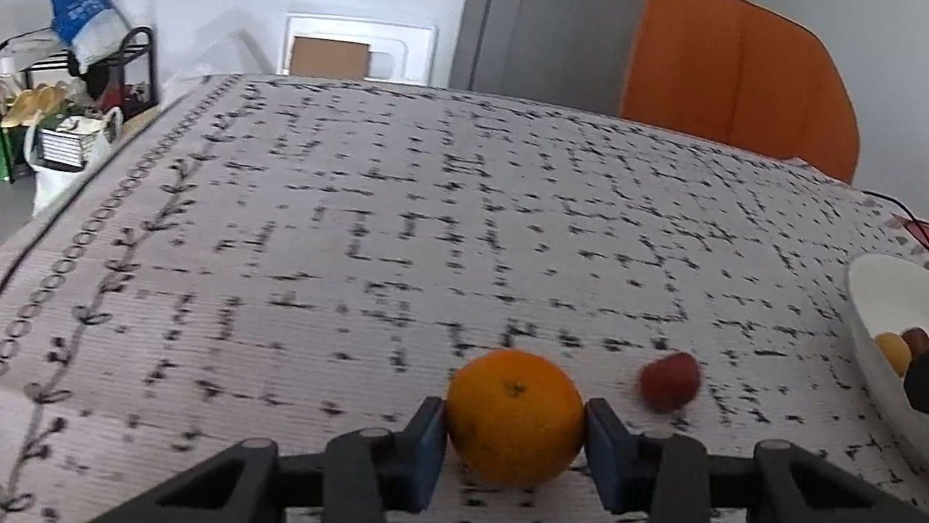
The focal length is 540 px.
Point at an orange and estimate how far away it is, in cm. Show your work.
Position in the image: (513, 405)
Edges: (488, 354), (542, 481)
Size in pixels = √((542 − 488)² + (481 − 354)²) = 138 px
Actual size ≈ 3.7 cm
Depth = focal length × actual size / size in pixels = 540 × 3.7 / 138 = 14.5 cm
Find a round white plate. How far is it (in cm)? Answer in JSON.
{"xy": [893, 294], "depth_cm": 28.8}
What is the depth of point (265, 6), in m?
1.33
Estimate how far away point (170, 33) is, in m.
1.31
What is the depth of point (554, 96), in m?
1.66
